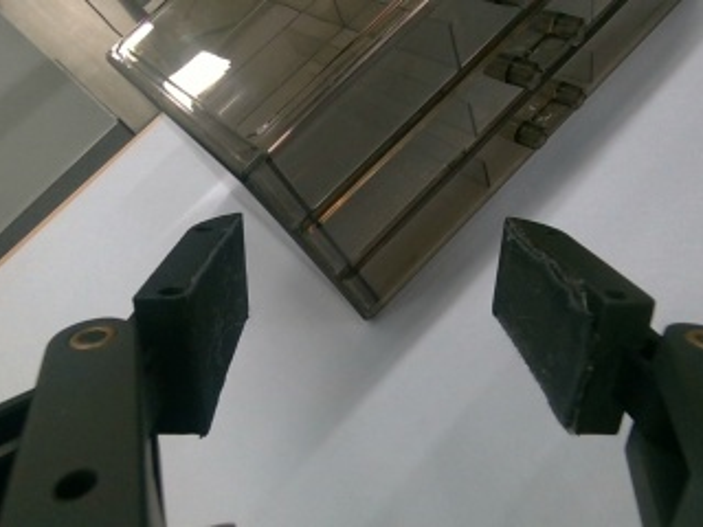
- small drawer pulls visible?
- yes
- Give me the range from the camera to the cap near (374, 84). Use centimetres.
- cap not found
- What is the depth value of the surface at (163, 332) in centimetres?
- 7.7 centimeters
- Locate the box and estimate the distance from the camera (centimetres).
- (394, 121), 15.7 centimeters
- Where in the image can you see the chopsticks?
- no chopsticks visible
